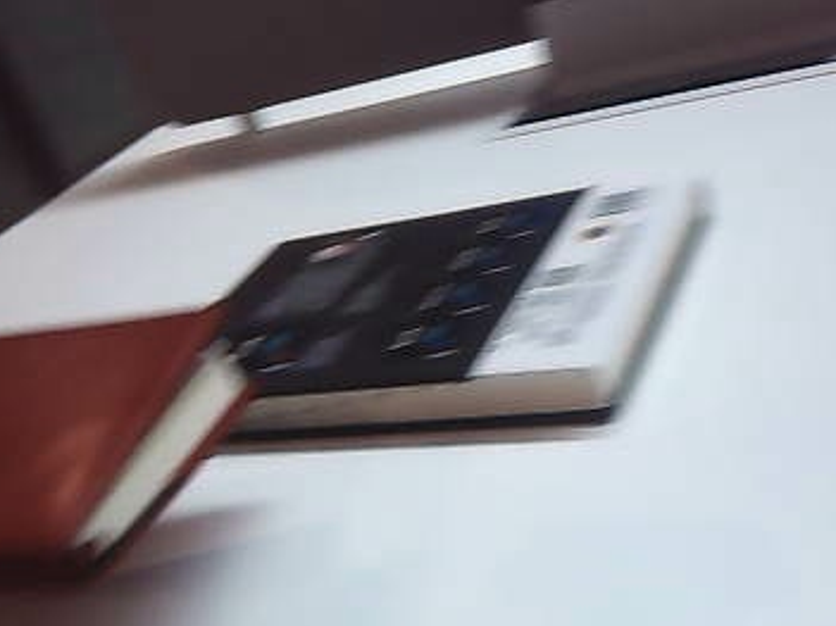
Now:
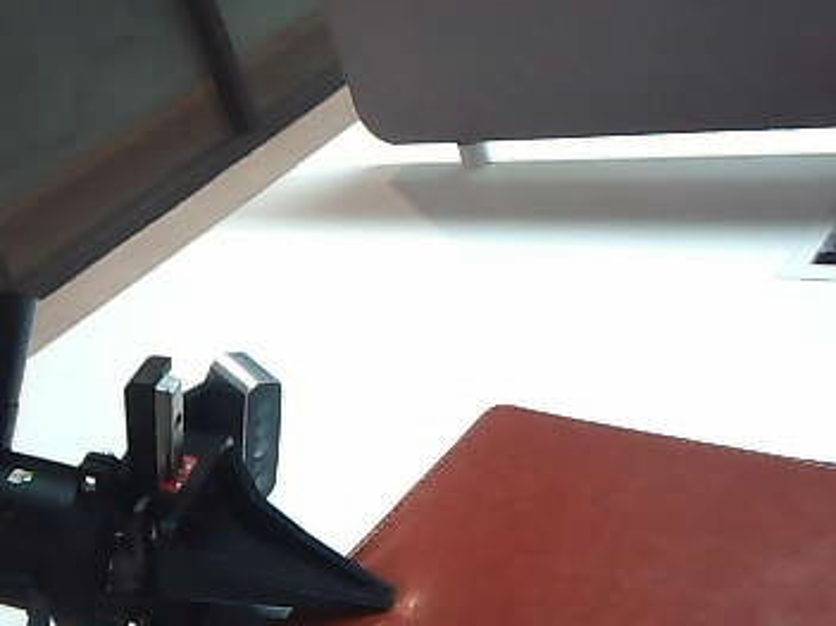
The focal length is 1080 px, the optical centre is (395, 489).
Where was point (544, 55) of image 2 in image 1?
[288, 20]
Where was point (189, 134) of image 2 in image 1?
hidden
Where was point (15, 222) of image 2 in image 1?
out of view
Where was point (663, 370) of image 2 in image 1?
[392, 208]
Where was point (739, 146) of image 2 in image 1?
[458, 79]
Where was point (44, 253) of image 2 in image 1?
out of view
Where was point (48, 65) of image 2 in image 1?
out of view
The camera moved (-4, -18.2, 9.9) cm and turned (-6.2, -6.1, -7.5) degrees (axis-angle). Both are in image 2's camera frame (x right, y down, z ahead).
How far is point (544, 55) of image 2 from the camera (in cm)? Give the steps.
Match in image 1: (288, 20)
Lens distortion: small
With the camera's turn undone = (288, 20) rotated by (6.2, 6.1, 7.5) degrees = (474, -128)
Disparity in y = -128 - 55 = -183 px
Pixels from centre = -128 - 489 = -617 px
Depth = (focal length * move down - pixels from centre * move ahead) / disparity = (1080 * (-18.2) - (-617) * 9.9) / (-183) = (-19656 - (-6108.3)) / (-183) = -13547.7 / (-183) = 74.0 cm
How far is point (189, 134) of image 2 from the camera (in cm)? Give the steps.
Match in image 1: hidden, so can't triangulate
Estimated depth ~ 345.1 cm
